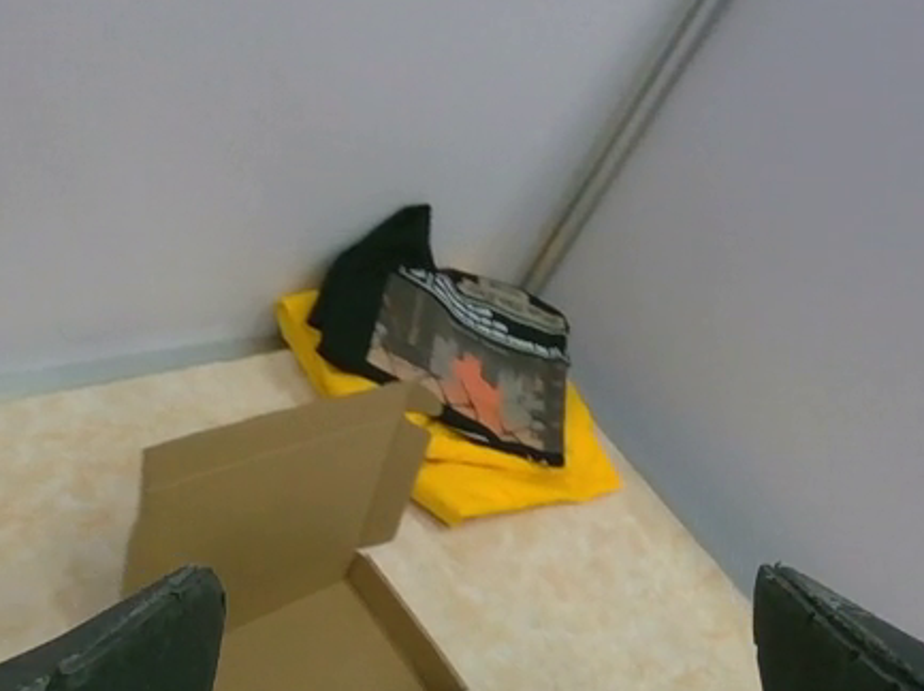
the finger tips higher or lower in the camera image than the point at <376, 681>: higher
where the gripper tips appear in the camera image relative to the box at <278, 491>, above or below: below
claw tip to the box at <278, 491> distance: 45cm
